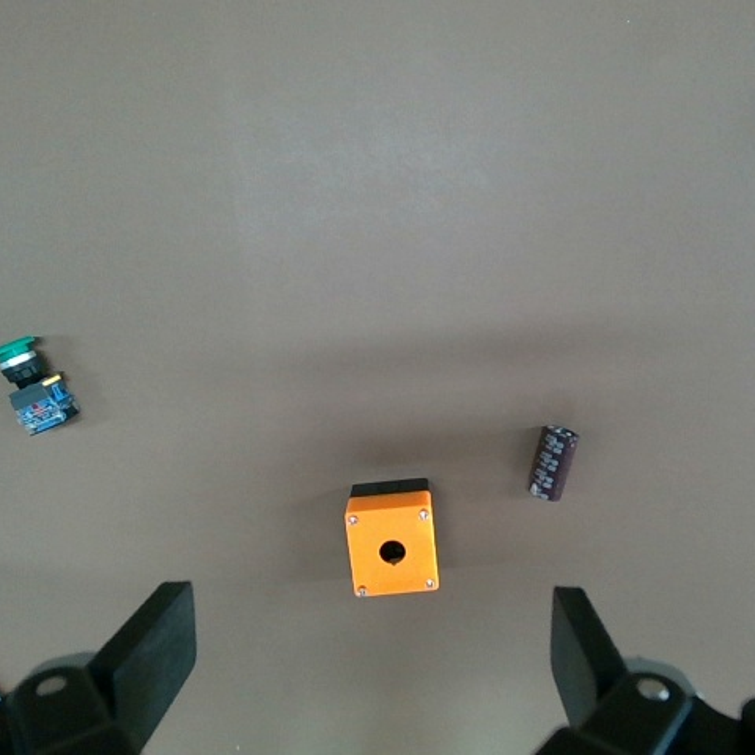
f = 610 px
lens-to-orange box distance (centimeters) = 50.1
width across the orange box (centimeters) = 7.1
